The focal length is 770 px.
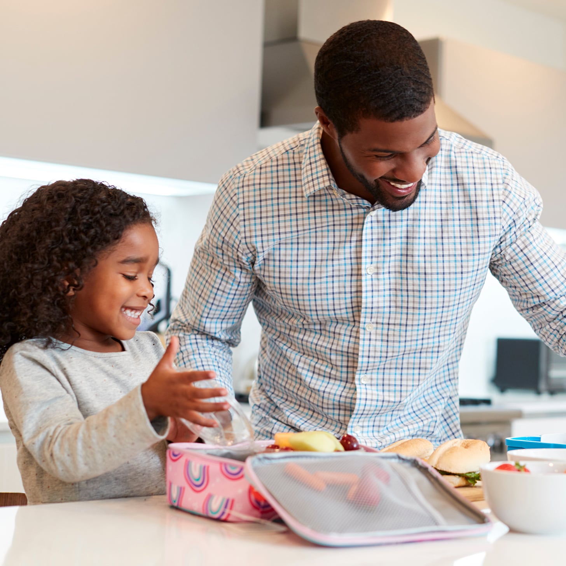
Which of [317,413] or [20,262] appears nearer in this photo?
[20,262]

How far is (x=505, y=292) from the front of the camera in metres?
4.12

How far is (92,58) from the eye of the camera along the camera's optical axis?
216 centimetres

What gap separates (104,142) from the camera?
2191 millimetres

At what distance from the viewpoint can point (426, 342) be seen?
52.7 inches

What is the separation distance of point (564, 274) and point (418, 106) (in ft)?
1.58

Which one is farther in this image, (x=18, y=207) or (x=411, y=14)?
(x=411, y=14)

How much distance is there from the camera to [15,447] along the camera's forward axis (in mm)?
1717

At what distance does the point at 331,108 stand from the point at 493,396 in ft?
9.93

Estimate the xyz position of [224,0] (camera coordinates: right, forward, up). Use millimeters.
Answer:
(-185, 2451, 901)

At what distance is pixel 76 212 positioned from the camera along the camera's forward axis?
3.66ft

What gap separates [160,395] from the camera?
2.66 feet

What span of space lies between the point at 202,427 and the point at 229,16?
1.88 meters

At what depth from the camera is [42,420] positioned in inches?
36.5

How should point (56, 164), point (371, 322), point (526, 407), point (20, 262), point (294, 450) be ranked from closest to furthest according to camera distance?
point (294, 450), point (20, 262), point (371, 322), point (56, 164), point (526, 407)

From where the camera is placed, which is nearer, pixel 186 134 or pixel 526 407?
pixel 186 134

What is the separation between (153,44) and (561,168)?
6.40ft

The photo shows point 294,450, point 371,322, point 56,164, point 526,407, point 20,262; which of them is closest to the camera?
point 294,450

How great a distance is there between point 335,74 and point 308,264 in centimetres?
34

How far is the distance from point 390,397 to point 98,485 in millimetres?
526

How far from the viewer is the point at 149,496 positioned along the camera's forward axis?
940mm

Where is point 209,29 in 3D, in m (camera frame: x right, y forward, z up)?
(-0.23, 2.41, 0.79)

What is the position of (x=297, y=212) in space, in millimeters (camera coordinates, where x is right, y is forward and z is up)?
(26, 1350, 124)
